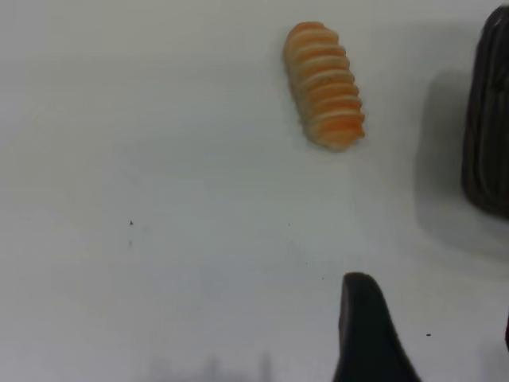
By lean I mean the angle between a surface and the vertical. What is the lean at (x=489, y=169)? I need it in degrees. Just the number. 46
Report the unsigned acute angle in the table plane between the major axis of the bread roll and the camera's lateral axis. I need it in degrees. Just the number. 78
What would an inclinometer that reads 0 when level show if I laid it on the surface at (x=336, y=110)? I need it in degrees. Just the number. 3
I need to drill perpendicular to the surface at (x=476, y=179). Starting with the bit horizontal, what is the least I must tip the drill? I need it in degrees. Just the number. 10
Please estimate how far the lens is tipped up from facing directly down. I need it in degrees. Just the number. 21
